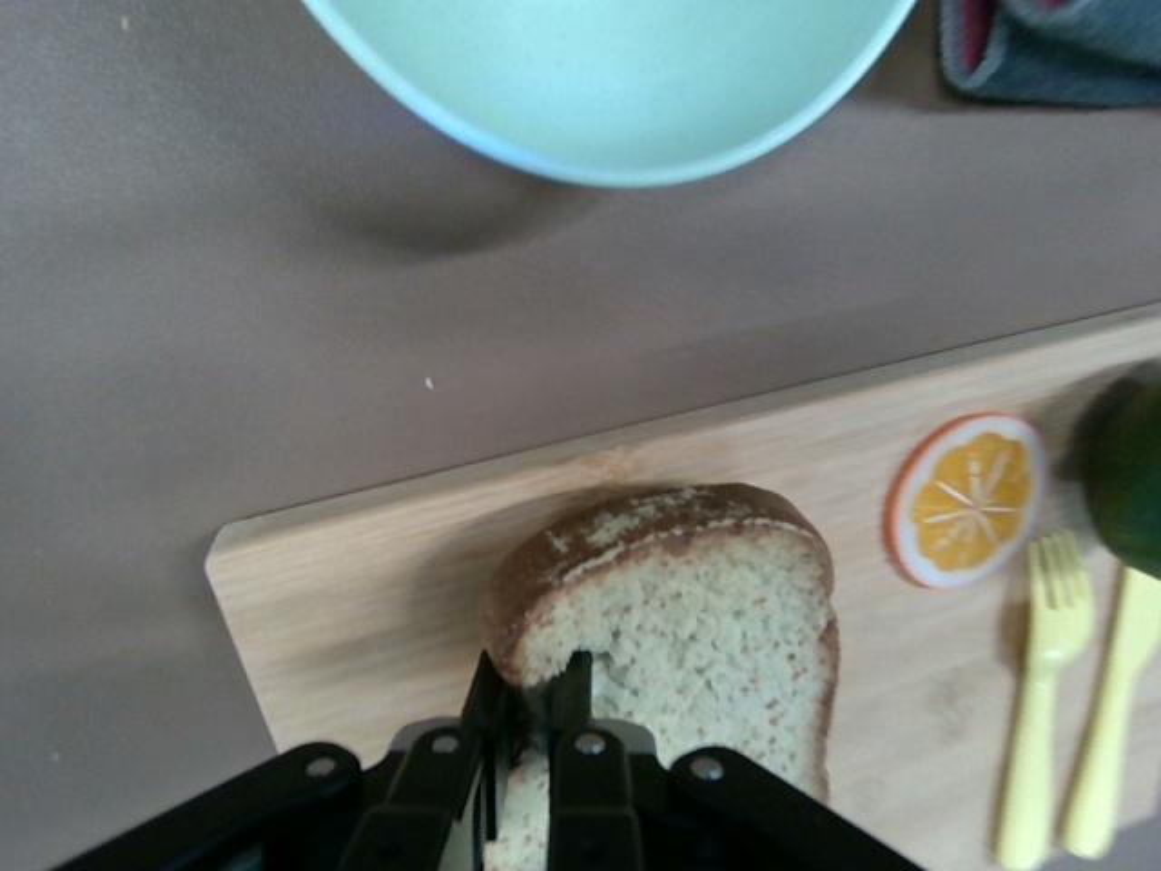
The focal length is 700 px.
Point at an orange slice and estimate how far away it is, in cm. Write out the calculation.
Pixel: (965, 499)
Opposite edges: (901, 565), (1034, 431)
Apparent size = sqrt((1034 - 901)**2 + (565 - 431)**2) = 189 px
Physical size ~ 5.7 cm
Distance from the camera = focal length * physical size / apparent size = 700 * 5.7 / 189 = 21.1 cm
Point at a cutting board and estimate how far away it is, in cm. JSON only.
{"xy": [349, 594], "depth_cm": 17.2}
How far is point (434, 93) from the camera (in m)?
0.113
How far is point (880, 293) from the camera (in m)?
0.202
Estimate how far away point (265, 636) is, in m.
0.169
